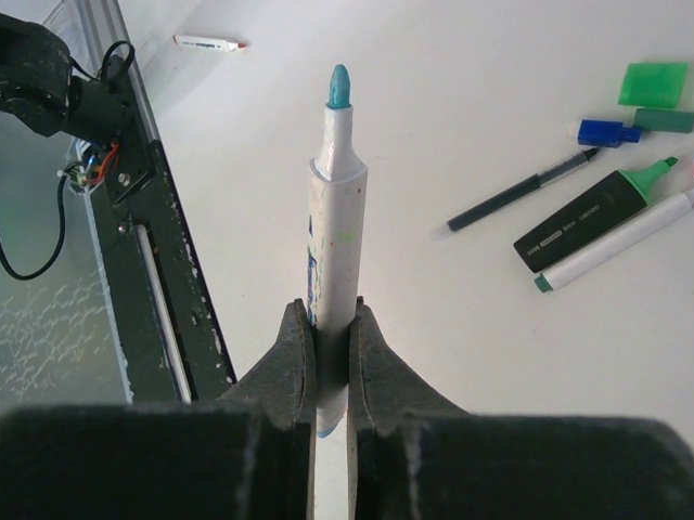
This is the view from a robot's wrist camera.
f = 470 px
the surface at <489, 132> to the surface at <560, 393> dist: 17.9 cm.
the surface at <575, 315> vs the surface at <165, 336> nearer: The surface at <575, 315>.
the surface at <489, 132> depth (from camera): 33.1 cm.
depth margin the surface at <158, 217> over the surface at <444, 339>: 16.9 cm.
